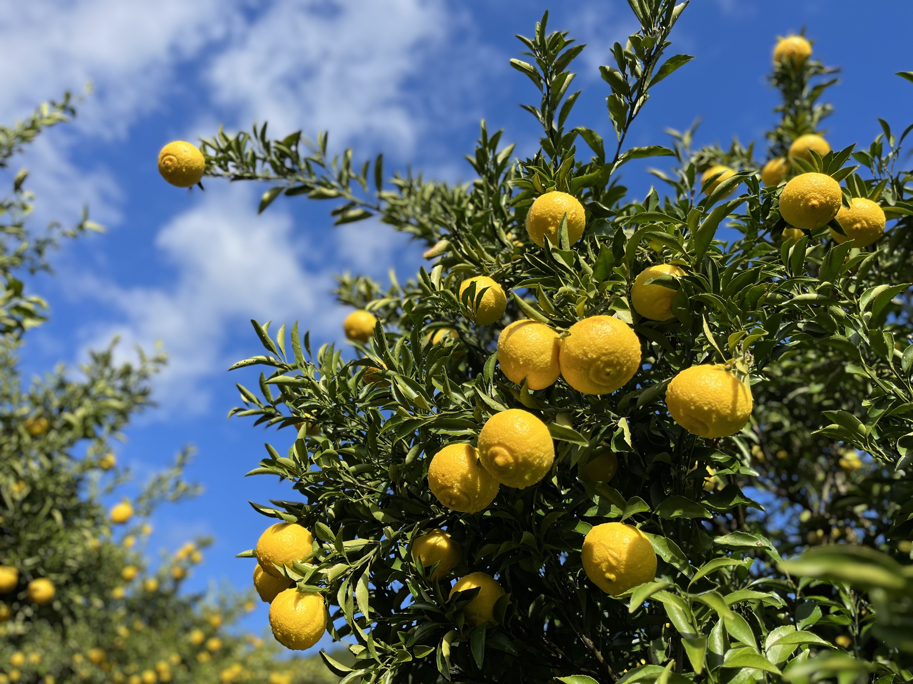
- Please identify which of the surface at (621, 478) and the ripe yellow fruit at (599, 355) is nearest the camera.
= ripe yellow fruit at (599, 355)
- distance camera the yellow citrus fruit at (708, 400)
Answer in meters.
= 0.641
- Please report the distance between the lens and the surface at (495, 456). Answer in meters.
= 0.646
- Kindly provide the distance between the ripe yellow fruit at (599, 355) and the yellow citrus fruit at (708, 400). Answer in meters.
= 0.100
- Depth reading at the surface at (473, 491), in meters?
= 0.683
- Depth estimate for the surface at (328, 564), please. Answer in meters.
= 0.757
